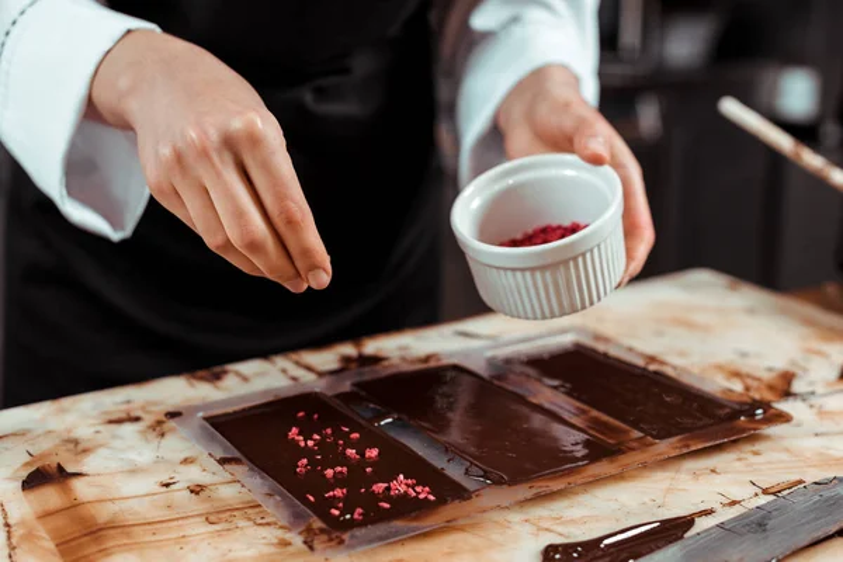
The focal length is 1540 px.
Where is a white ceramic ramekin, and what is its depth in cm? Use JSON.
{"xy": [551, 262], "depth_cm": 79.0}
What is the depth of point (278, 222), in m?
0.721
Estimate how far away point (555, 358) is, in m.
0.888
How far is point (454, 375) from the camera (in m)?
0.862
